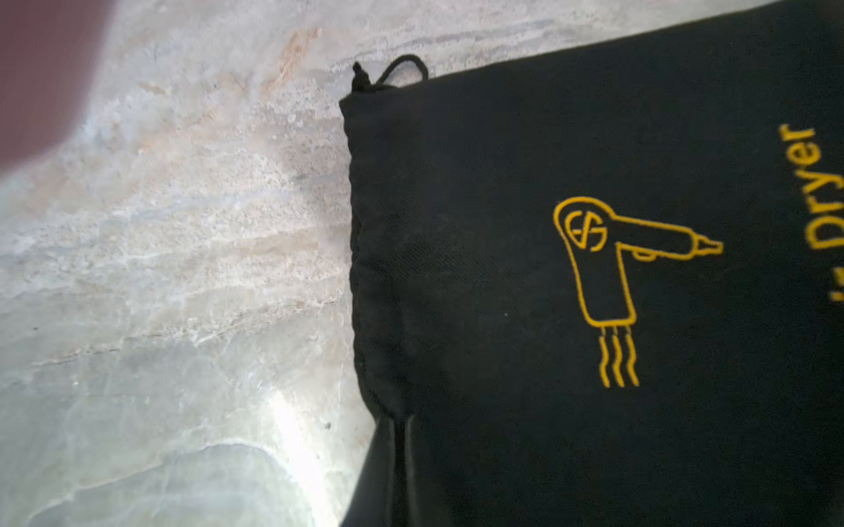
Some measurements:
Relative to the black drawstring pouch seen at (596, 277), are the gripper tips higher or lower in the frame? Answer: In the frame, the gripper tips appear lower than the black drawstring pouch seen at (596, 277).
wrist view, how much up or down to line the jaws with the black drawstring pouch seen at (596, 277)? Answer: According to the wrist camera, the black drawstring pouch seen at (596, 277) sits relative to the claw's center line at 1.2 inches up.
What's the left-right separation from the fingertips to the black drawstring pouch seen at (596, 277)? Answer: The left/right gap between the gripper fingers and the black drawstring pouch seen at (596, 277) measures 3.0 inches right.
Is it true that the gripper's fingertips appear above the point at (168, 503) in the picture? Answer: Yes.
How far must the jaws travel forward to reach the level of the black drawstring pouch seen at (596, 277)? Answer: Only counting the approach direction, the black drawstring pouch seen at (596, 277) is forward of the fingertip plane by 1.6 inches.
